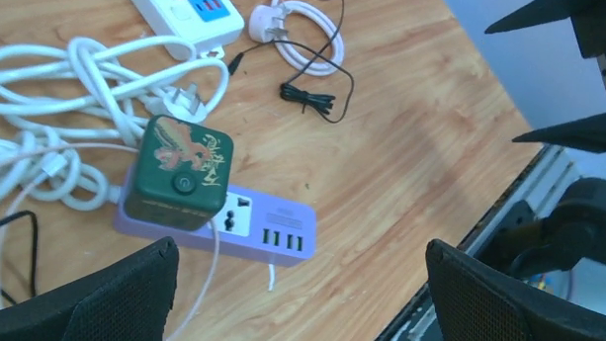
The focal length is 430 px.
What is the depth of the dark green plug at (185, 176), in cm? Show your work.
Real span ≈ 5.6 cm
Edges: (135, 163), (227, 188)
Apparent span = √((227 - 135)² + (188 - 163)²) = 95 px
Distance from the camera = focal length · real span / apparent span = 430 · 5.6 / 95 = 25.3 cm
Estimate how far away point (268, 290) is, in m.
0.361
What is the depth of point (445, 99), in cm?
60.0
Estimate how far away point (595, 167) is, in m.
0.720
